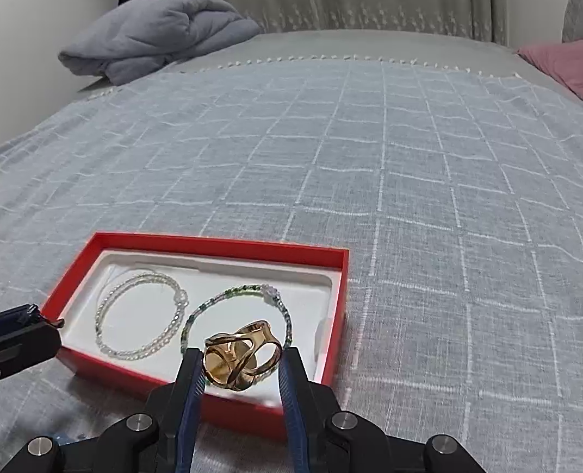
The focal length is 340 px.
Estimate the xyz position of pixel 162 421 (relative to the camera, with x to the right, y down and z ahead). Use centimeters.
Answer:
(-3.1, 4.6, 6.9)

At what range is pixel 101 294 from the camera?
19.8 cm

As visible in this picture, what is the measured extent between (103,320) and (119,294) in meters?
0.022

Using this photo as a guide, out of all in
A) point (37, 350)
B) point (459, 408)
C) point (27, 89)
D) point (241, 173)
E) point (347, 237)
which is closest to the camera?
point (37, 350)

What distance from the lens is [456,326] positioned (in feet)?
0.634

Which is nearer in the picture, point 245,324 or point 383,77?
point 245,324

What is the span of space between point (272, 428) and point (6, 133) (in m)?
1.834

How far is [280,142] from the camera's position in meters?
0.406

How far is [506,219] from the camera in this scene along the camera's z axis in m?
0.266

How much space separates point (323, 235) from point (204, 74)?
0.671 m

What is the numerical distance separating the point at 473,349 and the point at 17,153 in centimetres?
87.9

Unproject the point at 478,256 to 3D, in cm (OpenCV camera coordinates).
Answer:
(15.0, 1.1, 23.7)

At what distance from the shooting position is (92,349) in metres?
0.164

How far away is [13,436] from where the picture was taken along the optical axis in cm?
14.4

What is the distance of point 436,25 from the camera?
1563 millimetres

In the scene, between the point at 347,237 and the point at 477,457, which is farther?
the point at 347,237

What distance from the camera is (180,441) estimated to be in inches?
2.54

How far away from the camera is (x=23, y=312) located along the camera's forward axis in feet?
0.421

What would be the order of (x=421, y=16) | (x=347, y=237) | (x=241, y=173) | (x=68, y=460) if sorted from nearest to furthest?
(x=68, y=460), (x=347, y=237), (x=241, y=173), (x=421, y=16)

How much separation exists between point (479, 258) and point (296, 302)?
0.518 feet

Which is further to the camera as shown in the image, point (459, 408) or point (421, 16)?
point (421, 16)

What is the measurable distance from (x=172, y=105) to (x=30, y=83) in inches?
57.09

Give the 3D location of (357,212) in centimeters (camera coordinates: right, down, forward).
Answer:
(5.8, -2.2, 29.0)
